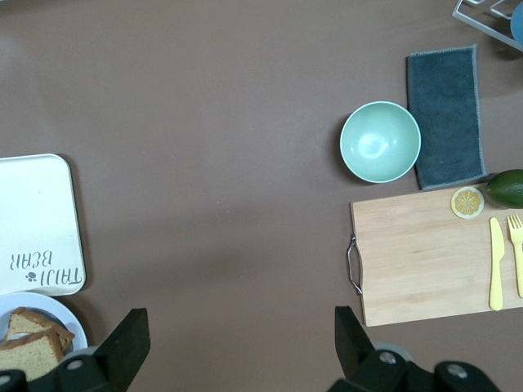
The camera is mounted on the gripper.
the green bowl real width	13.1 centimeters
